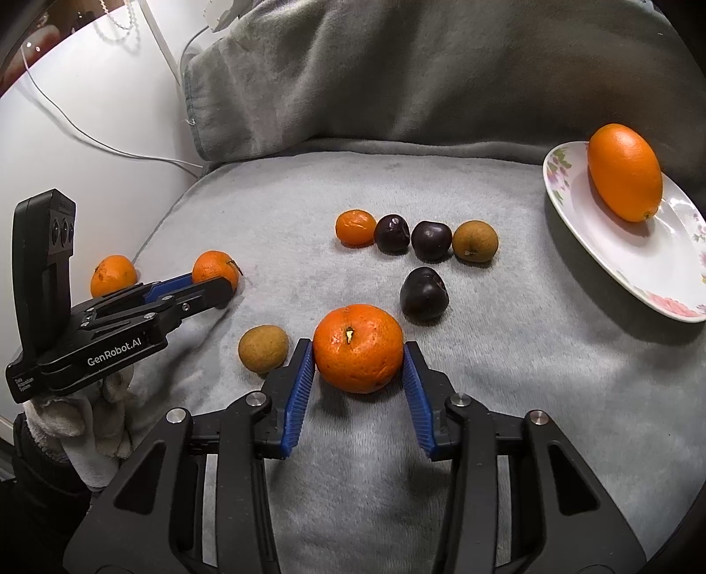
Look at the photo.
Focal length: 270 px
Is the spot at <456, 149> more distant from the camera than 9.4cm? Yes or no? Yes.
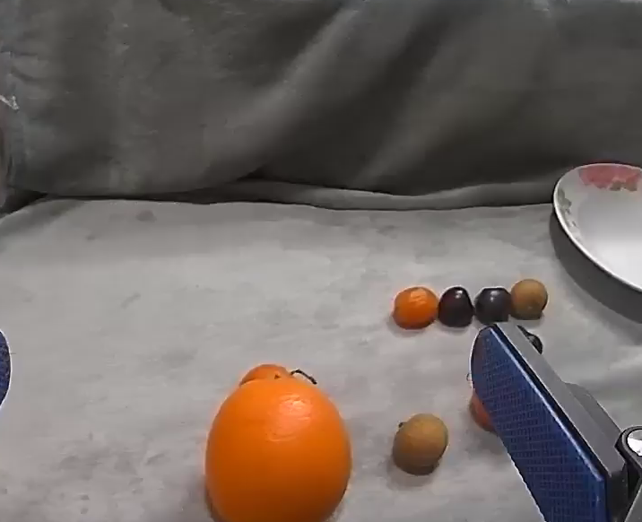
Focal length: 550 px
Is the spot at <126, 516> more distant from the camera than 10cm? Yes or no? Yes.
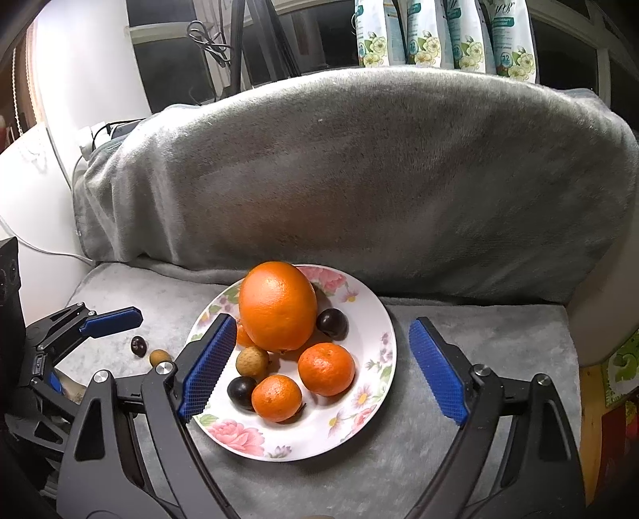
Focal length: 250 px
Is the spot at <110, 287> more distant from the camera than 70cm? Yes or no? No.
